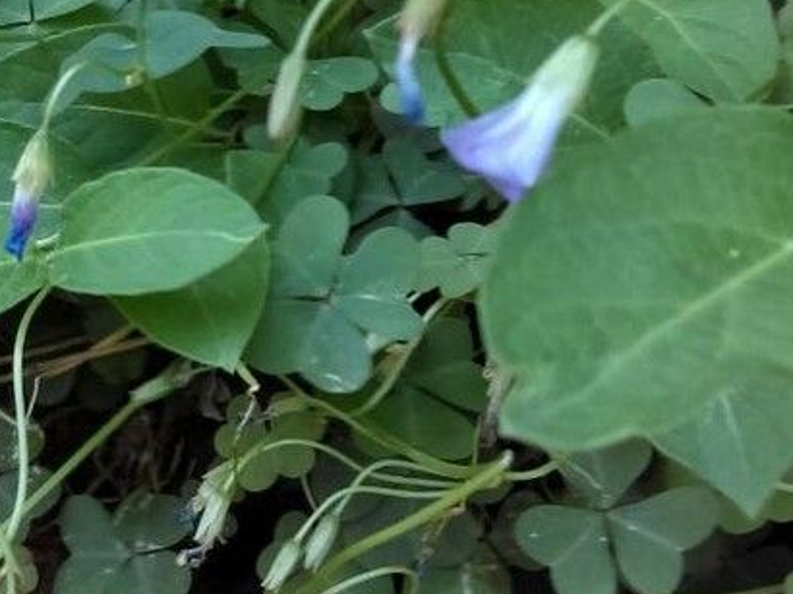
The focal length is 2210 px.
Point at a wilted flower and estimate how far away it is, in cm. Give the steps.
Location: (525, 122)
Endpoints: (478, 175), (596, 45)
Span in the image = √((596 − 478)² + (175 − 45)²) = 176 px
True span ≈ 1.9 cm
Depth = focal length × true span ÷ span in the image = 2210 × 1.9 ÷ 176 = 23.9 cm
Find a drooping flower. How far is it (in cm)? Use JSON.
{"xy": [426, 14], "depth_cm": 24.9}
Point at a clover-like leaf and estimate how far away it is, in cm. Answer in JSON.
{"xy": [122, 562], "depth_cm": 33.2}
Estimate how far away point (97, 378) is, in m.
0.350
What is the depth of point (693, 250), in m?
0.242
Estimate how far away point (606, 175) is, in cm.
24.0
